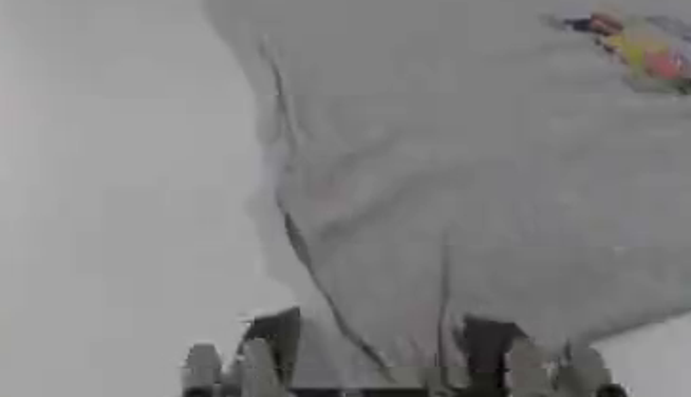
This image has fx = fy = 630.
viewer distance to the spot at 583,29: 50.3 cm
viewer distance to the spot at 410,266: 26.3 cm
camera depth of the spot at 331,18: 47.4 cm
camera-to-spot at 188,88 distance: 37.1 cm
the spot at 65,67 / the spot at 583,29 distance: 38.9 cm
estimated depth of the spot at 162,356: 21.9 cm
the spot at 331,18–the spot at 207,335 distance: 31.2 cm
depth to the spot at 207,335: 22.8 cm
